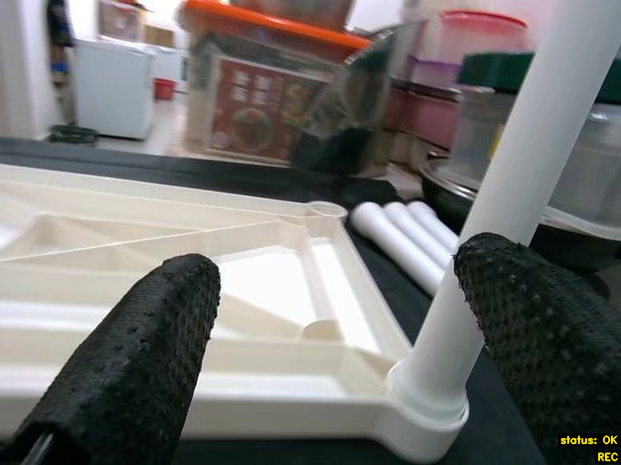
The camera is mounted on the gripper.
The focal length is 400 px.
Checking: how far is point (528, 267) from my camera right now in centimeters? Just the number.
7.9
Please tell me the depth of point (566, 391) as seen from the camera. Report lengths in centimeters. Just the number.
6.4
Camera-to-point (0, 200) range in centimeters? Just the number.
41.4
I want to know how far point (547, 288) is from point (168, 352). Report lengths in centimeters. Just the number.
6.9
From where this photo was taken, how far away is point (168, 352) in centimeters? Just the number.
6.7
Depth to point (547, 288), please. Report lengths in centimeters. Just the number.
7.3
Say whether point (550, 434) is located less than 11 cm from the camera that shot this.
yes
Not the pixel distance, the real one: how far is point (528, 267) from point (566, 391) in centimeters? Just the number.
2.4
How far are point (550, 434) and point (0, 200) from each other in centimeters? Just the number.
51.1
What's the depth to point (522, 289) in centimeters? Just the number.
7.6
